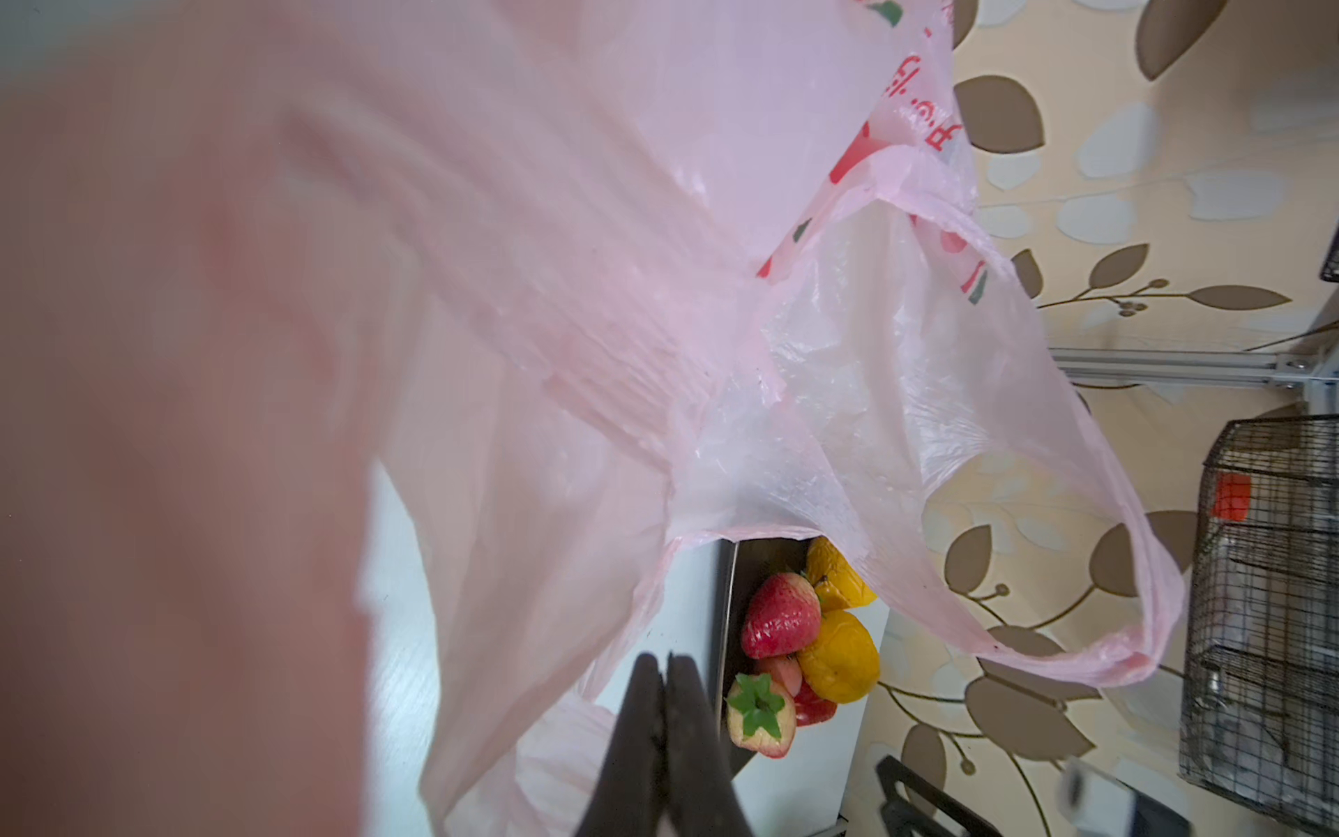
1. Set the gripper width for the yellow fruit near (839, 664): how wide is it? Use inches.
2.3 in.
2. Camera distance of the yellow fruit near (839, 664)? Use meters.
0.367 m.
